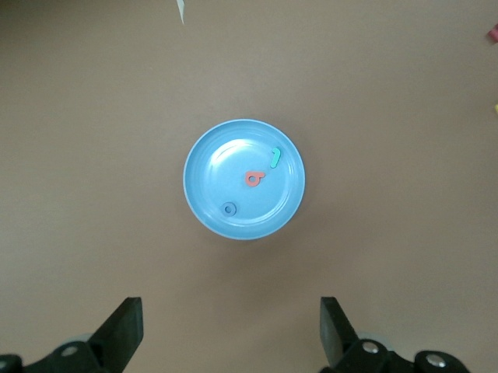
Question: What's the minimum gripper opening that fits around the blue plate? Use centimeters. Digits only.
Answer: 19.7

